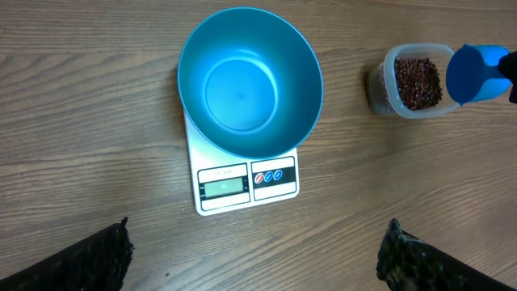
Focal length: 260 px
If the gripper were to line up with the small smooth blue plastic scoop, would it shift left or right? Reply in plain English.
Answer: Relative to my fingers, the small smooth blue plastic scoop is on my right.
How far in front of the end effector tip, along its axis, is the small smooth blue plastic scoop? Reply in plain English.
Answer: Only counting the approach direction, the small smooth blue plastic scoop is forward of the fingertip plane by 30.0 centimetres.
